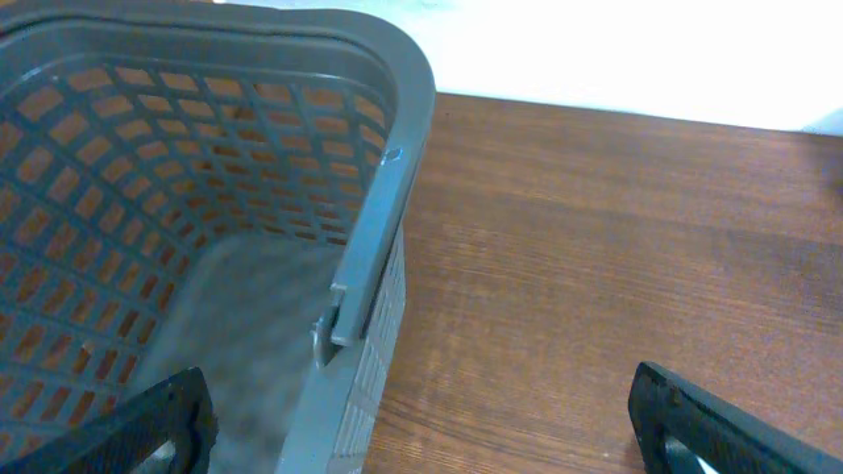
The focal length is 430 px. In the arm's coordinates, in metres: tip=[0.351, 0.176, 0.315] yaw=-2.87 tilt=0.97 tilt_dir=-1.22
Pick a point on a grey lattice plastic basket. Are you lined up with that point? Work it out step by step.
Grey lattice plastic basket: pixel (196, 199)
Spot straight below the gripper: (460, 455)
Offset right in the picture ≈ -0.254 m
Offset up in the picture ≈ 0.223 m
Picture right, in the arm's axes = (cos(yaw), sin(yaw)) = (cos(-2.87), sin(-2.87)) = (-0.963, -0.268)
Picture up, in the arm's axes = (-sin(yaw), cos(yaw)) = (0.268, -0.963)
Move = offset right × picture right + offset up × picture up = -0.254 × (-0.963, -0.268) + 0.223 × (0.268, -0.963) = (0.304, -0.147) m
Target = tip + move = (0.351, 0.176) + (0.304, -0.147) = (0.655, 0.029) m
Distance to move = √(0.304² + (-0.147)²) = 0.338 m
Lined up (within 0.02 m)? 0.338 ≥ 0.02, so no
